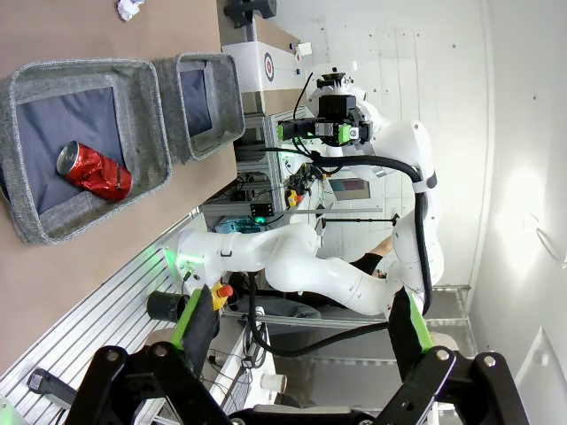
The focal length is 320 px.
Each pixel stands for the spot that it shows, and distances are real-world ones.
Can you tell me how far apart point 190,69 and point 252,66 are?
895 mm

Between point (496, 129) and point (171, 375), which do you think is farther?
point (496, 129)

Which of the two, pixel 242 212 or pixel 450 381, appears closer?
pixel 450 381

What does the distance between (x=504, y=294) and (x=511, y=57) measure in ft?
6.649

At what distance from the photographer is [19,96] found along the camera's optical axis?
307mm

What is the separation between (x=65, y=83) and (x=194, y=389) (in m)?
0.495

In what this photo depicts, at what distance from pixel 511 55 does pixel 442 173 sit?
129.3 centimetres

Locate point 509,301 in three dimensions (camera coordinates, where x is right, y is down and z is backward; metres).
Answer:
(1.962, 0.695, -2.160)

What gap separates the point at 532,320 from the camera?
1.780 m

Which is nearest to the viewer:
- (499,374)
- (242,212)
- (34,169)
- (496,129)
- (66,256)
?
(499,374)

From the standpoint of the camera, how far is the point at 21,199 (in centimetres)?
30.4

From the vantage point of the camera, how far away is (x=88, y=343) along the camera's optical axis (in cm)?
52.6

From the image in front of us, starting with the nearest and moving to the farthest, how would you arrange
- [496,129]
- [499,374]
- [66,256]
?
1. [499,374]
2. [66,256]
3. [496,129]

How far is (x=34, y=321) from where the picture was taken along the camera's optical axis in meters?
0.363

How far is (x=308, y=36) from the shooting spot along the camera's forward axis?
2.523 m

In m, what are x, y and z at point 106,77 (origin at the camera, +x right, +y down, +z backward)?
(-0.298, -0.247, -0.467)

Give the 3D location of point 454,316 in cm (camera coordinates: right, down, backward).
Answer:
(186.1, 102.2, -292.3)

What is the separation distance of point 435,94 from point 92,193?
2.827m

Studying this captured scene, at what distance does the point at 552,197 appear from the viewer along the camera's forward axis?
164.2 centimetres

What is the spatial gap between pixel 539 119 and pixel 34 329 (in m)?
2.796

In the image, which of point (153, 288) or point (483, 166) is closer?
point (153, 288)

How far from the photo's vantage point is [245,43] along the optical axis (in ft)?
4.786

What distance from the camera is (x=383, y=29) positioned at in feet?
7.705
